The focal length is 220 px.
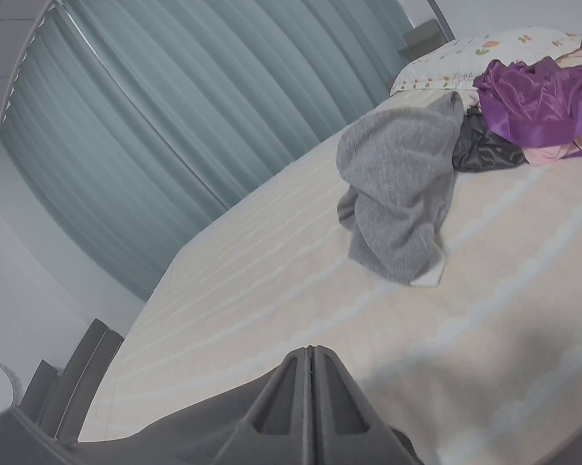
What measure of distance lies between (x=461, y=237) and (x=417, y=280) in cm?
7.2

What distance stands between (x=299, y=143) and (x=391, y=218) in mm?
1241

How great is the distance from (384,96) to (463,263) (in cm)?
142.9

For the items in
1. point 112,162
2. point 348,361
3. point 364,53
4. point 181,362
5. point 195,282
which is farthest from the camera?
point 112,162

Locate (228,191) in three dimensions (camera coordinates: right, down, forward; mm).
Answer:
(-434, -281, 1455)

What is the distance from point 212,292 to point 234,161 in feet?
3.538

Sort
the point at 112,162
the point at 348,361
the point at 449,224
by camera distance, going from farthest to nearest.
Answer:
the point at 112,162
the point at 449,224
the point at 348,361

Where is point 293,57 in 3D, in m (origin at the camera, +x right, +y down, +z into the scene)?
(0.001, -1.011, 1.049)

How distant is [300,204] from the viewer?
0.530 metres

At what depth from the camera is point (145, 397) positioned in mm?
323

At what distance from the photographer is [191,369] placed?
0.304 metres

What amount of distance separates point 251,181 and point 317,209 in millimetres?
1063

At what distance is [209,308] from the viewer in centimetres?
42.8

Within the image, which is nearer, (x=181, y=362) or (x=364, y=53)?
(x=181, y=362)

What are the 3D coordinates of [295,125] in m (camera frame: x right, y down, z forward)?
(0.024, -0.652, 1.249)

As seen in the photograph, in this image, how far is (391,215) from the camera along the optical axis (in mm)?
189

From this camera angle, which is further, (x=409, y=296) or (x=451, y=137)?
(x=451, y=137)

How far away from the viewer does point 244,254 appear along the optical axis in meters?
0.524

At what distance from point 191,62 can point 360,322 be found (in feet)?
5.084

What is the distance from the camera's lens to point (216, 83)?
3.668 feet

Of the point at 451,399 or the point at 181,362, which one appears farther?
the point at 181,362

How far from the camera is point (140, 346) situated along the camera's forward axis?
54.5 cm

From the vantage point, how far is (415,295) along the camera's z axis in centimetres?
17.6
